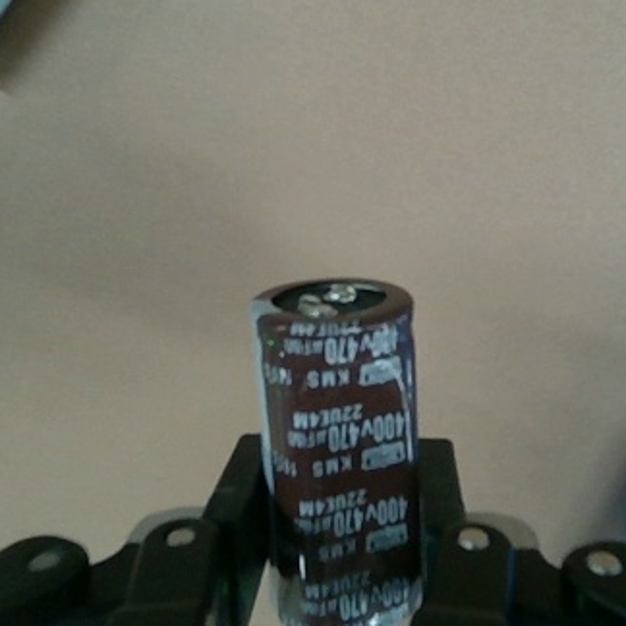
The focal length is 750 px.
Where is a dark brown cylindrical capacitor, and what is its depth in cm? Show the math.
Position in the image: (335, 341)
Edges: (266, 463), (416, 457)
Size in pixels = sqrt((416 - 266)^2 + (463 - 457)^2) = 150 px
Real size ≈ 2.7 cm
Depth = focal length * real size / size in pixels = 750 * 2.7 / 150 = 13.5 cm
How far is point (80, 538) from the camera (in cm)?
29.0
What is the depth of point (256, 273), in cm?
26.6
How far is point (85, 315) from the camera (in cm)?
27.3
